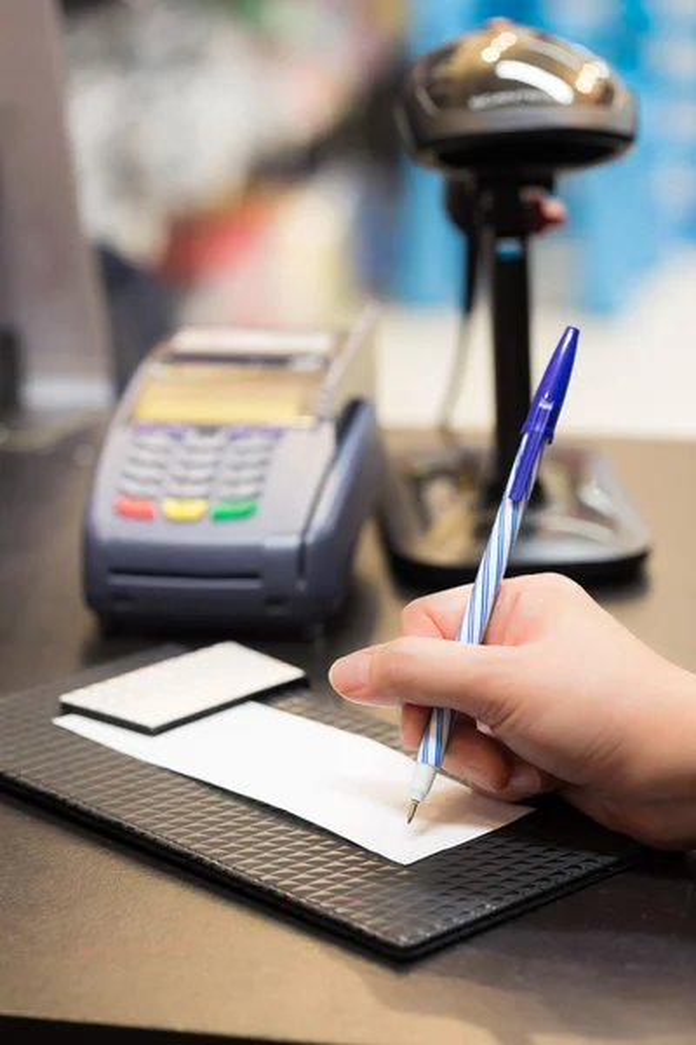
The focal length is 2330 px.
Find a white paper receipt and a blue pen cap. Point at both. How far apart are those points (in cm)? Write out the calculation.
White paper receipt: at (314, 779), depth ≈ 68.7 cm
Blue pen cap: at (545, 410), depth ≈ 68.1 cm
Gap across the image ≈ 12.8 cm
Depth gap = 68.7 − 68.1 = 0.6 cm
Straight-line distance = √(gap across the image² + depth gap²) = √(12.8² + 0.6²) = 12.8 cm
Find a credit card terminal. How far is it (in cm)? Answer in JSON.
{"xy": [234, 479], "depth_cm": 85.7}
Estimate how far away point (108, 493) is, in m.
0.860
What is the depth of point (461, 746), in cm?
67.2
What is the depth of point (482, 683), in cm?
64.3
